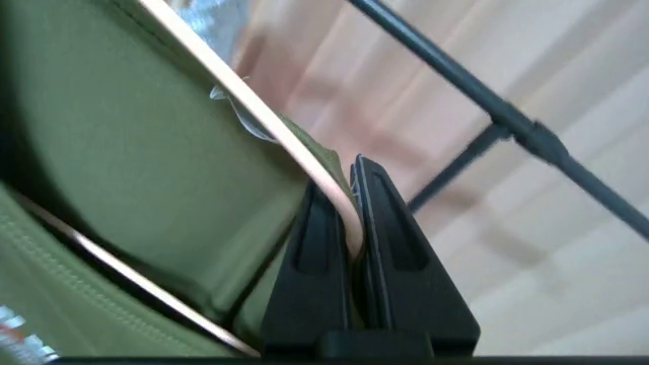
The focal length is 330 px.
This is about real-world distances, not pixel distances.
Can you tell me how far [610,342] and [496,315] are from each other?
20.7 cm

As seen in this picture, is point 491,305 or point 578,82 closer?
point 578,82

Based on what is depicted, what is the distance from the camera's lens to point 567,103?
47.8cm

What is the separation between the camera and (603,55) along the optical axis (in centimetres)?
43.2

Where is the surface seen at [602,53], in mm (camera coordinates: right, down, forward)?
(371, -171, 432)

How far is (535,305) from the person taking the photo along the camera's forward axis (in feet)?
2.344

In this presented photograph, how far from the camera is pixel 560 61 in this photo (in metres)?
0.450

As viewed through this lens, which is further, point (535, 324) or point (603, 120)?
point (535, 324)

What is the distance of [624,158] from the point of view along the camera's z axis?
0.500 metres

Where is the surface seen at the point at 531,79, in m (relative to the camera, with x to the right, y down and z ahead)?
(0.303, -0.149, 0.473)

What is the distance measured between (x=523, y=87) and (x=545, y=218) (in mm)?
262

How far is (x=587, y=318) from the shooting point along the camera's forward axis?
67.1 centimetres

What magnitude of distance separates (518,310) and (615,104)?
1.609ft

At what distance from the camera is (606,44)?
42.4cm

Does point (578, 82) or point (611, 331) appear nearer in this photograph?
point (578, 82)

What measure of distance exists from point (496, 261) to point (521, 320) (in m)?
0.182

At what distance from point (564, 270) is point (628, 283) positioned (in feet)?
0.321

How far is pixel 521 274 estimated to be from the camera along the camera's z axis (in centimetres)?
69.3

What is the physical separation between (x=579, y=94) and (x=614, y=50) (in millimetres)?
64

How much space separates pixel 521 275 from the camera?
693 mm

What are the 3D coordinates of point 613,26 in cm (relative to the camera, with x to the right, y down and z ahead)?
(36.6, -19.6, 41.2)
